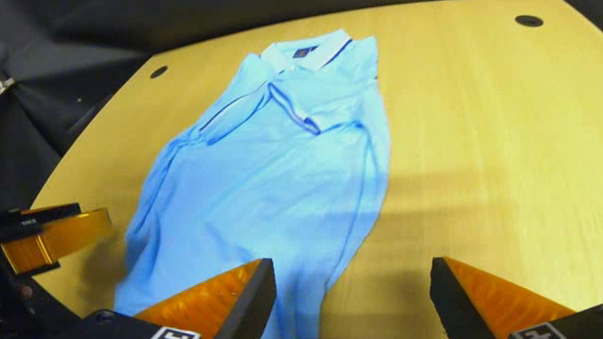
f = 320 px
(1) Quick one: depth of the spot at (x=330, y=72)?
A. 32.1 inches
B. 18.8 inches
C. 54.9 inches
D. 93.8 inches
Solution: B.
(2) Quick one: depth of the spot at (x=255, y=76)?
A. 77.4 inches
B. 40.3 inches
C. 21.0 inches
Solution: C.
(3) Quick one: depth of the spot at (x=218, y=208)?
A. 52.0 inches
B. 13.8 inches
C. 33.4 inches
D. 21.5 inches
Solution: B.
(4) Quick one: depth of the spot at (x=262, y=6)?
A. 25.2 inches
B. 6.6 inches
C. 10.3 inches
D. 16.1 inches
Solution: A.
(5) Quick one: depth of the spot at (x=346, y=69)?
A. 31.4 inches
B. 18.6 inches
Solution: B.
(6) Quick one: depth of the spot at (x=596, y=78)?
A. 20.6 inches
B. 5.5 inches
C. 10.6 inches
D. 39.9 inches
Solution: C.
